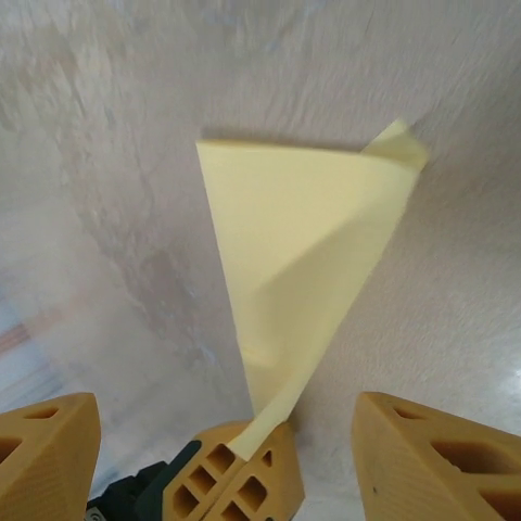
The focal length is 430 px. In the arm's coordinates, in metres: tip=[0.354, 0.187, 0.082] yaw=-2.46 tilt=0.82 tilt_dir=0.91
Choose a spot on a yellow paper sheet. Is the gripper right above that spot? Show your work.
Yellow paper sheet: pixel (306, 217)
Spot straight below the gripper: (389, 274)
Error right in the image ≈ -0.032 m
Error up in the image ≈ 0.008 m
Image right, in the arm's axes = (cos(yaw), sin(yaw)) = (cos(-2.46), sin(-2.46)) = (-0.777, -0.630)
Image up, in the arm's axes = (-sin(yaw), cos(yaw)) = (0.630, -0.777)
Move = error right × image right + error up × image up = -0.032 × (-0.777, -0.630) + 0.008 × (0.630, -0.777) = (0.030, 0.014) m
Goal = tip + move = (0.354, 0.187) + (0.030, 0.014) = (0.384, 0.201) m
Distance to move = √(0.030² + 0.014²) = 0.033 m
Lined up (within 0.02 m)? 0.033 ≥ 0.02, so no
